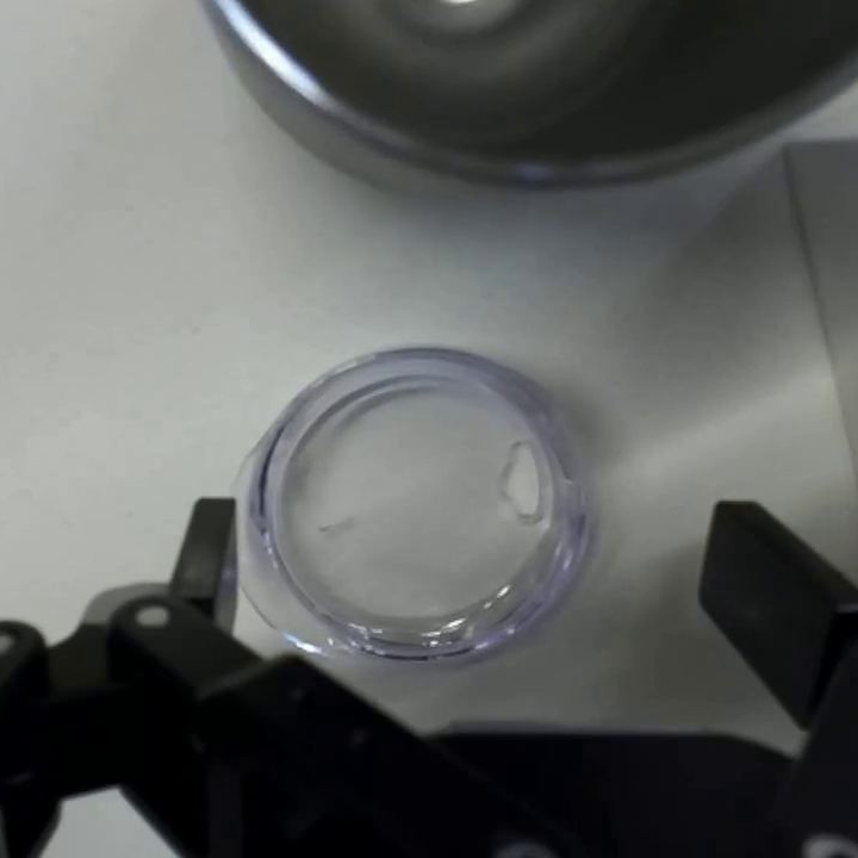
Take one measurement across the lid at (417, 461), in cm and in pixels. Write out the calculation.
True span ≈ 7.6 cm
Endpoints: (417, 348), (417, 660)
Span in the image = 660 − 348 = 312 px
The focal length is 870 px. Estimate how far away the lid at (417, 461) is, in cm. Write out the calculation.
Depth = focal length × true span ÷ span in the image = 870 × 7.6 ÷ 312 = 21.2 cm
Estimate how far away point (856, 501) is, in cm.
20.3
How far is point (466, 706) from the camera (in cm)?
22.4
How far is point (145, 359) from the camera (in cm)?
20.0
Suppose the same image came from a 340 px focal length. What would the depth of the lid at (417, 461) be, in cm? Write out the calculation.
Depth = focal length × true span ÷ span in the image = 340 × 7.6 ÷ 312 = 8.3 cm
